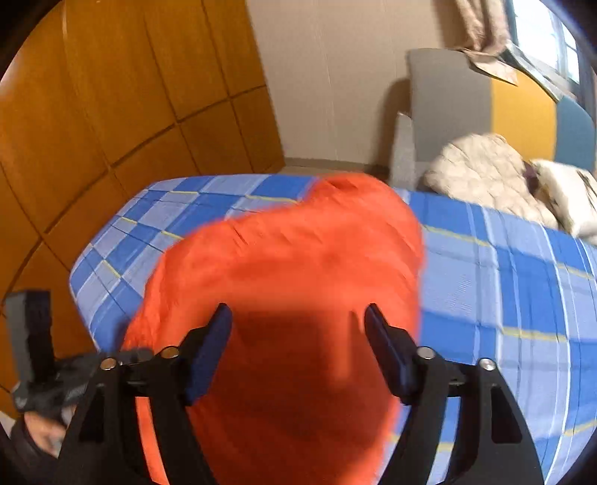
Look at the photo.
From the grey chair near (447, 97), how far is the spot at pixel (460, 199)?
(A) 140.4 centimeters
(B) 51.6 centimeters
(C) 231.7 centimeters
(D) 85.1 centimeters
(B) 51.6 centimeters
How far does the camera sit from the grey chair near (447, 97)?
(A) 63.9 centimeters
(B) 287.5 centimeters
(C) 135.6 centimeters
(A) 63.9 centimeters
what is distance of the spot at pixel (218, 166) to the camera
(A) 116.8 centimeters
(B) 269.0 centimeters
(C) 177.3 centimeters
(A) 116.8 centimeters
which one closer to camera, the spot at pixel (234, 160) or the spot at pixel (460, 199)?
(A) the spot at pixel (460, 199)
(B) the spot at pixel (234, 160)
(A) the spot at pixel (460, 199)
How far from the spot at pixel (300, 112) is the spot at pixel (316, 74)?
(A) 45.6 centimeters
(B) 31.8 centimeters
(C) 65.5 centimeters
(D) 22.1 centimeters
(B) 31.8 centimeters
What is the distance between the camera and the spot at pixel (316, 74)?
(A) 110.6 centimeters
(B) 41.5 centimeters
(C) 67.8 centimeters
(A) 110.6 centimeters
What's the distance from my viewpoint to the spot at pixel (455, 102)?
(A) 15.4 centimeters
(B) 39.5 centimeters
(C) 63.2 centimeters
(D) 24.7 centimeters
(C) 63.2 centimeters
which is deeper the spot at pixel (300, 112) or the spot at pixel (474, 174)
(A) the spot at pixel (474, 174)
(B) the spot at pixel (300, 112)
(B) the spot at pixel (300, 112)
